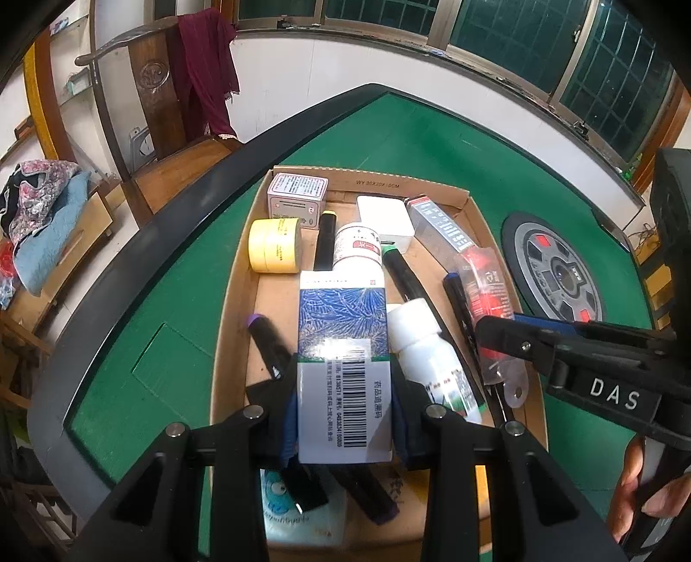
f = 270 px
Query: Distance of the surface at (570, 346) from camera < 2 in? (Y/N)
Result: N.
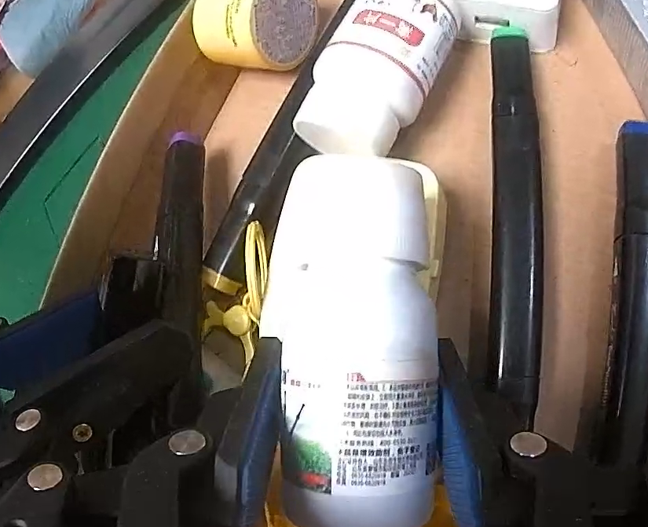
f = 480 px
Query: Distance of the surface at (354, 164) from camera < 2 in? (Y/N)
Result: N.
